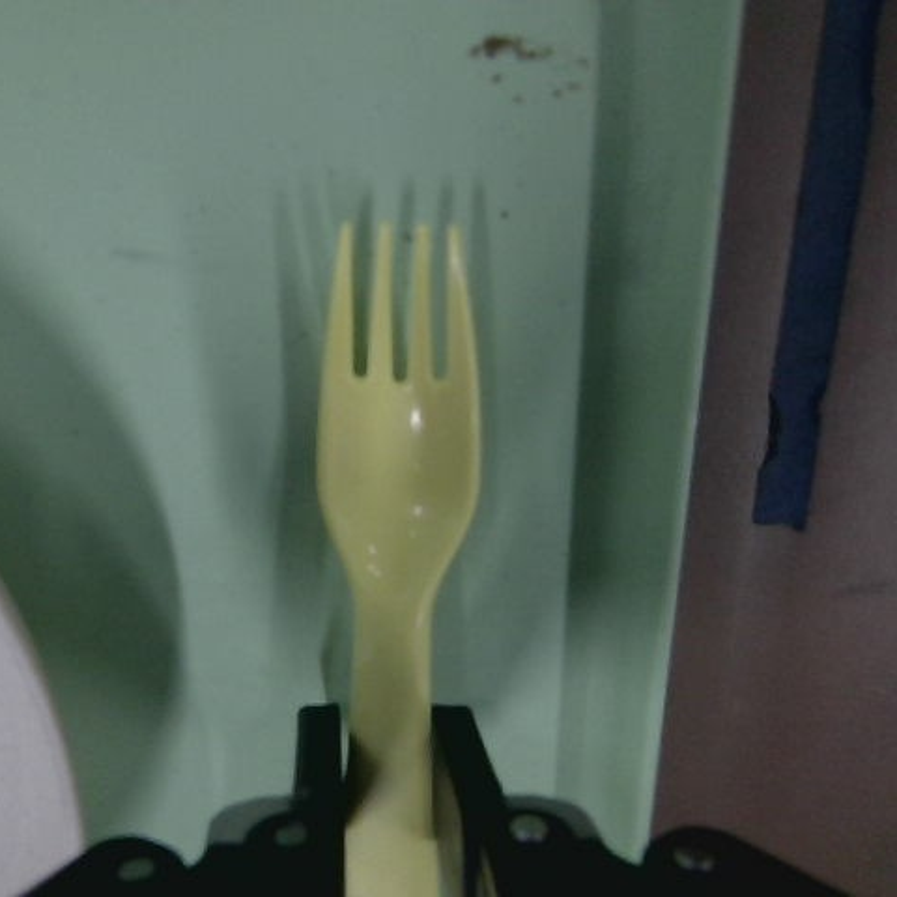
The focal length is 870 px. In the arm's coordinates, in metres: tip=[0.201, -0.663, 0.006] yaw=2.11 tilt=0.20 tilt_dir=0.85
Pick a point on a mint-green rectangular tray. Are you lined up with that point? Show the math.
Mint-green rectangular tray: at (42, 225)
Going straight down, the gripper lands at: (385, 761)
Error right in the picture ≈ -0.051 m
Error up in the picture ≈ 0.097 m
Picture right, in the arm's axes = (cos(yaw), sin(yaw)) = (cos(2.11), sin(2.11)) = (-0.513, 0.858)
Picture up, in the arm's axes = (-sin(yaw), cos(yaw)) = (-0.858, -0.513)
Move = error right * picture right + error up * picture up = -0.051 * (-0.513, 0.858) + 0.097 * (-0.858, -0.513) = (-0.057, -0.094) m
Goal = tip + move = (0.201, -0.663) + (-0.057, -0.094) = (0.144, -0.757) m
Length of the move = sqrt((-0.057)^2 + (-0.094)^2) = 0.110 m
Lined up (within 0.02 m)? 0.110 >= 0.02, so no
